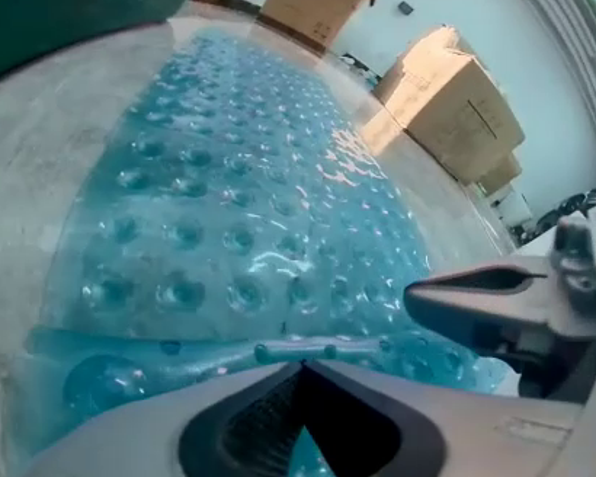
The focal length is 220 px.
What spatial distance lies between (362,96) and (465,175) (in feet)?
2.257

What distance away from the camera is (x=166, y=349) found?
0.097 metres

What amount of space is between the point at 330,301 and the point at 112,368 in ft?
0.500

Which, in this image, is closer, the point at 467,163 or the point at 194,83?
the point at 194,83

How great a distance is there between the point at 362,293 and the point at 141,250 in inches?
7.16

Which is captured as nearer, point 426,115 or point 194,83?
point 194,83

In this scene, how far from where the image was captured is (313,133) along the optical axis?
13.48 inches

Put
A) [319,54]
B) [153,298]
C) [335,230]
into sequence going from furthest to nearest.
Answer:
1. [319,54]
2. [335,230]
3. [153,298]

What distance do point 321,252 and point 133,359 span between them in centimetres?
16.2

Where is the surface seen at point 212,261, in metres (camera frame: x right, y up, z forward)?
(-0.057, -0.015, 0.140)

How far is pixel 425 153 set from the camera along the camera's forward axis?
88.2 centimetres

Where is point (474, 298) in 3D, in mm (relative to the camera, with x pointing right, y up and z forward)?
(117, -38, 119)

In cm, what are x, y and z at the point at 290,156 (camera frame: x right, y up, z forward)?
(-1.0, 10.1, 26.4)

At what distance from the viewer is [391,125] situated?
81.3 cm

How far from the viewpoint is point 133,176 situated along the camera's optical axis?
0.141 meters

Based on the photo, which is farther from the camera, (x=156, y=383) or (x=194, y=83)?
(x=194, y=83)

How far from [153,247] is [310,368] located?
0.116 m

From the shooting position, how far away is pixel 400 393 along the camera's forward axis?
0.062m

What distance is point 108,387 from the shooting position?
2.76 inches

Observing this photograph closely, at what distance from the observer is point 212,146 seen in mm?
204

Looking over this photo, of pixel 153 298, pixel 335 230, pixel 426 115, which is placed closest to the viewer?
pixel 153 298

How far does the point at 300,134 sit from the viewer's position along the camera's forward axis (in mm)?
315

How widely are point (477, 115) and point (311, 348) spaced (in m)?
1.210
